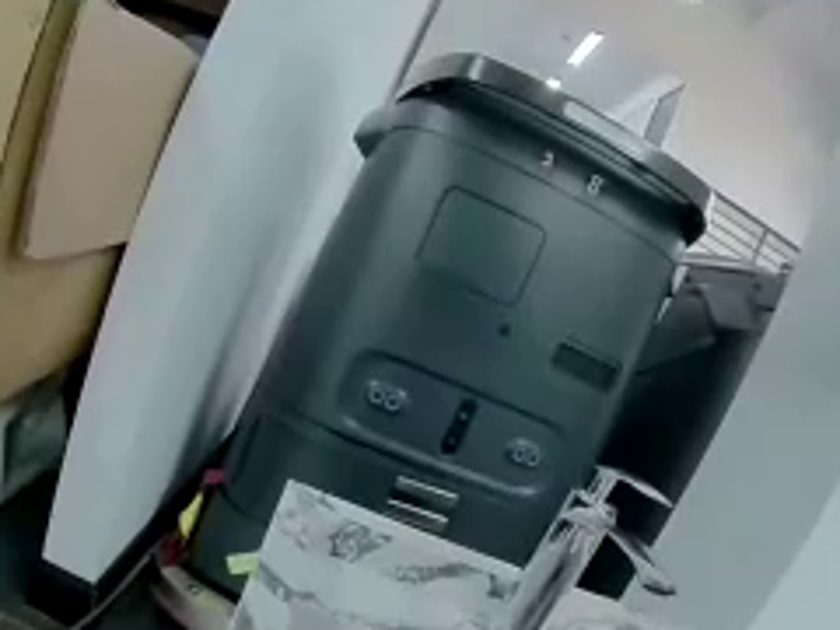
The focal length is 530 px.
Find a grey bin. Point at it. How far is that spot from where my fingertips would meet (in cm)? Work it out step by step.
Where the fingertips would meet: at (433, 621), depth ≈ 11.0 cm
Grey bin: at (488, 351), depth ≈ 74.2 cm
Ahead = object depth - fingertip depth = 74.2 - 11.0 = 63.2 cm
Right of the fingertips ≈ 12.1 cm
Down from the fingertips ≈ -9.0 cm
Straight-line distance = √(ahead² + right² + down²) = √(63.2² + 12.1² + (-9.0)²) = 65.0 cm
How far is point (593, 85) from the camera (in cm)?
402.4
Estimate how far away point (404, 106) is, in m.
0.729
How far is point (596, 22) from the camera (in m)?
3.839
